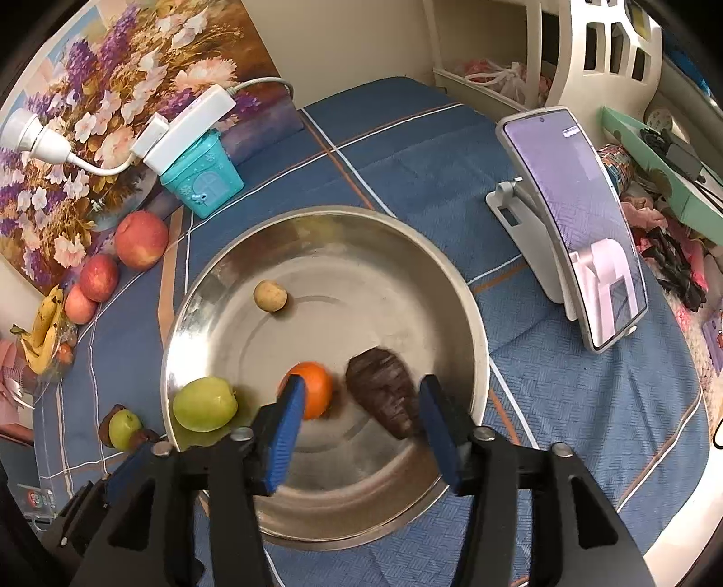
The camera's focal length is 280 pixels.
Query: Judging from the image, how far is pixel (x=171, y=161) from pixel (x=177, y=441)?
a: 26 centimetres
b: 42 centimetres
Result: a: 26 centimetres
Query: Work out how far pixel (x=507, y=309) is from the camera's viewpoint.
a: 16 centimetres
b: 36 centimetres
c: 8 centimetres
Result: a: 16 centimetres
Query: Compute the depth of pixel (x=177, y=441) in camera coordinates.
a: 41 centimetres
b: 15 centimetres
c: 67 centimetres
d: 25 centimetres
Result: b: 15 centimetres
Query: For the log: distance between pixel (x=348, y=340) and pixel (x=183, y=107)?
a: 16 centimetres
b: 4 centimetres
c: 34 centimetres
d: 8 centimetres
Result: c: 34 centimetres
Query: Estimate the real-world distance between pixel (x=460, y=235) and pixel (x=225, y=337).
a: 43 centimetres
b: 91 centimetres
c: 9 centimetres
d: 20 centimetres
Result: d: 20 centimetres
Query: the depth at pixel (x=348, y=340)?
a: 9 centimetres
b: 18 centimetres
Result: b: 18 centimetres
